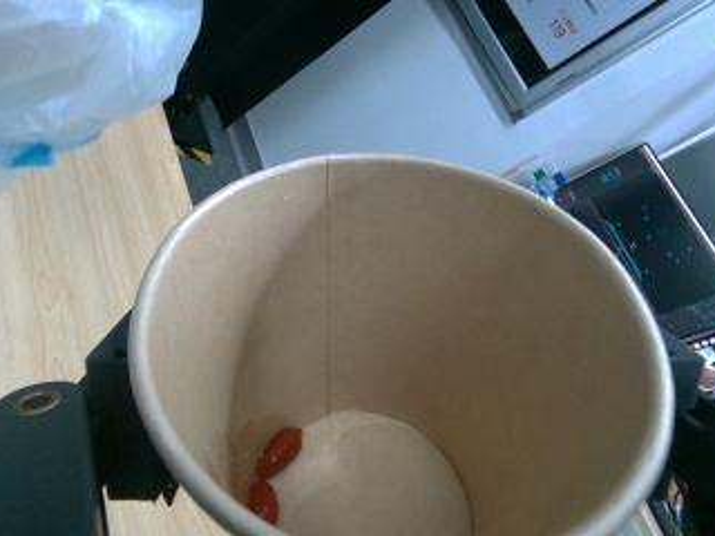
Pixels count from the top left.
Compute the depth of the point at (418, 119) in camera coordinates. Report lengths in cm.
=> around 148.6 centimeters
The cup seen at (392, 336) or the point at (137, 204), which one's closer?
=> the cup seen at (392, 336)
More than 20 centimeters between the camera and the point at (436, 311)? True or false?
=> false
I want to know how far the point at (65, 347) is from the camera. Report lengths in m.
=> around 0.346 meters
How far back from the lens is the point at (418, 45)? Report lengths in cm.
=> around 148.2 centimeters
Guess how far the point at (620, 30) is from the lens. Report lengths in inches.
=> around 48.8 inches
